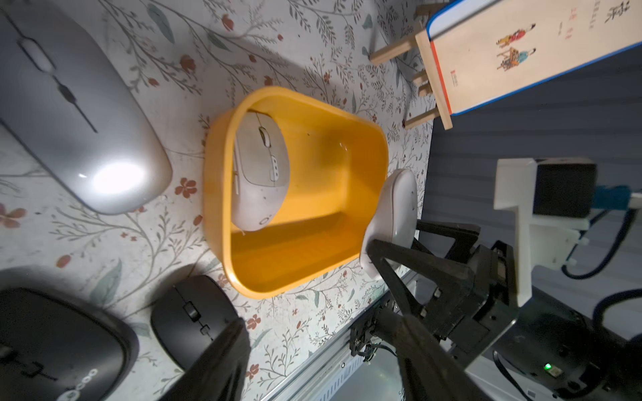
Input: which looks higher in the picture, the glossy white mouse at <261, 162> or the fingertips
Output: the glossy white mouse at <261, 162>
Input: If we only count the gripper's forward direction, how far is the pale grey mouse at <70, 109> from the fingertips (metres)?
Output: roughly 0.065 metres
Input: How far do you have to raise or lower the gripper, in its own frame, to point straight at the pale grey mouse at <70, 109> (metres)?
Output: up: 0.075 metres
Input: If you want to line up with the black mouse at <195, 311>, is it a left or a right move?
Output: left
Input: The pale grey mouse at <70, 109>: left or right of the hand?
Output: left
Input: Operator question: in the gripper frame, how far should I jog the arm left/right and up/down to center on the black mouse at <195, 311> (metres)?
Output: left: 0.106 metres / down: 0.077 metres
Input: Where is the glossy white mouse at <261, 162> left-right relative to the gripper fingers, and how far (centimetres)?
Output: left: 4.9 centimetres
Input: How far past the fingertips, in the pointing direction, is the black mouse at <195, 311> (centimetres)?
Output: roughly 6.9 centimetres
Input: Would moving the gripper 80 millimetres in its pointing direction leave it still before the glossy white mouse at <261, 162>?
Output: yep
